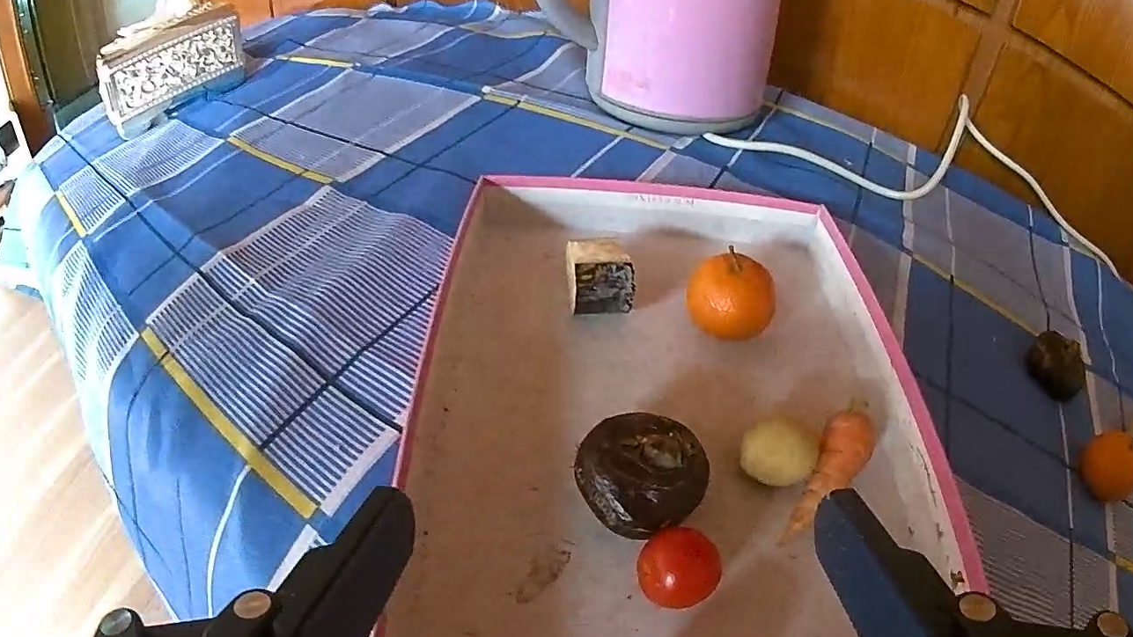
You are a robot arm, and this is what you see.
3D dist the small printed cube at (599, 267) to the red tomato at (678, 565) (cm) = 12
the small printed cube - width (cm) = 3
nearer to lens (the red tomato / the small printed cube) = red tomato
